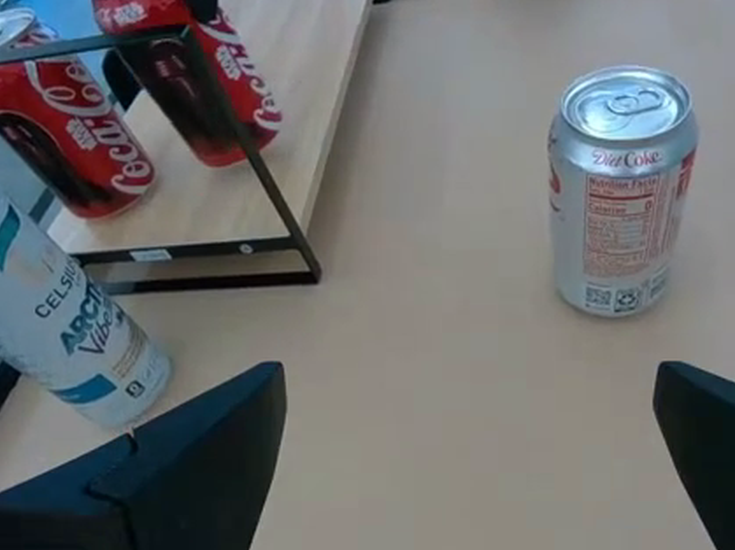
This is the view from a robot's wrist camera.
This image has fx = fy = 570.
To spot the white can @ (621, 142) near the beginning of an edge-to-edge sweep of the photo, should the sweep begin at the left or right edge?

Right

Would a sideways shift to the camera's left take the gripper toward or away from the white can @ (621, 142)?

Away from

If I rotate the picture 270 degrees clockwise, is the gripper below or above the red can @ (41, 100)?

Above

